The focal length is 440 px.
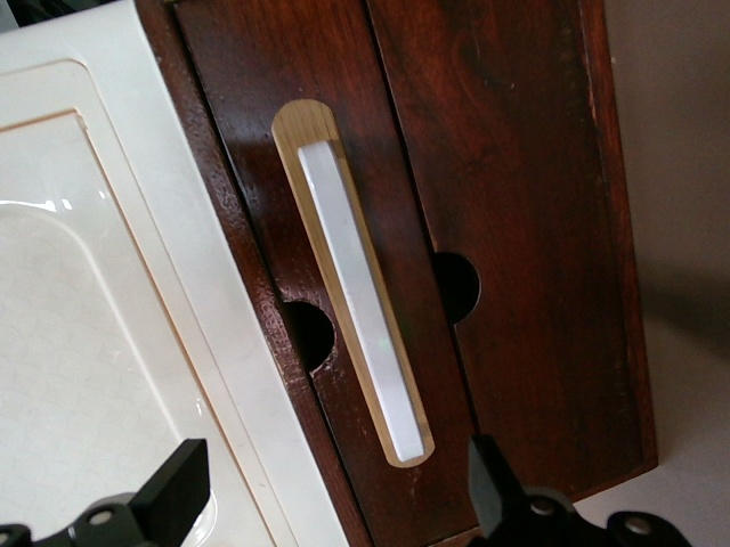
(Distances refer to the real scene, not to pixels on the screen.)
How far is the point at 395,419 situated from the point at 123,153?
17.6 centimetres

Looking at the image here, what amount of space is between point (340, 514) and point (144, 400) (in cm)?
13.1

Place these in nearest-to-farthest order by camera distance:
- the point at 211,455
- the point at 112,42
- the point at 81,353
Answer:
the point at 112,42
the point at 81,353
the point at 211,455

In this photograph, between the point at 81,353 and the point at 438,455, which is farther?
the point at 438,455

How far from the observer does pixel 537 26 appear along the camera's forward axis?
0.21m

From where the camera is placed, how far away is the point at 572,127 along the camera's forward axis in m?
0.22

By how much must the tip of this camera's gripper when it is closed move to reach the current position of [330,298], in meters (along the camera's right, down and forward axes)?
(-0.007, -0.043, 0.062)

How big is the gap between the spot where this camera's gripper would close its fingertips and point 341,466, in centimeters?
10.9

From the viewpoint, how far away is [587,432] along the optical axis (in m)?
0.28

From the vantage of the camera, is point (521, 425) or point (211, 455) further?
point (521, 425)

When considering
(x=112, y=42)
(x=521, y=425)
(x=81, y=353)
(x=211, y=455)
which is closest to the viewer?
(x=112, y=42)

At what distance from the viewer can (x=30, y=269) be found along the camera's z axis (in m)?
0.21

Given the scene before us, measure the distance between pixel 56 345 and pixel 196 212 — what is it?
9.8 cm

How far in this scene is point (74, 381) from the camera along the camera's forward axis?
0.730 ft

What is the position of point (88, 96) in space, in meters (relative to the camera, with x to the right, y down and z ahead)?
(-0.121, -0.079, 0.190)

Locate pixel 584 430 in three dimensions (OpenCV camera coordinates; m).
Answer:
(0.134, 0.094, 0.273)

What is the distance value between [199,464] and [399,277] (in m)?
0.13

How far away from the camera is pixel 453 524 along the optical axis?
0.914ft

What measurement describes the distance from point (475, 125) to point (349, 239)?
3.48 inches

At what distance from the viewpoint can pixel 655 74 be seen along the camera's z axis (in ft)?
0.65

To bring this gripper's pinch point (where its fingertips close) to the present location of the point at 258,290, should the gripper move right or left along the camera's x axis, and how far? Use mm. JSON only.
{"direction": "left", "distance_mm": 43}

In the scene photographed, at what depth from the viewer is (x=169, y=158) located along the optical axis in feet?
0.66

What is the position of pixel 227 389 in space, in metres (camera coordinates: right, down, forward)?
(-0.075, 0.058, 0.234)

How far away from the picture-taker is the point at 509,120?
0.22 m

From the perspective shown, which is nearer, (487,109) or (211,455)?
(487,109)

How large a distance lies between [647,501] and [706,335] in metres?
0.18

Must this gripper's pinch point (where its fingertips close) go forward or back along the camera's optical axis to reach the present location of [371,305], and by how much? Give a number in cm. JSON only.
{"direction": "forward", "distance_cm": 3.3}
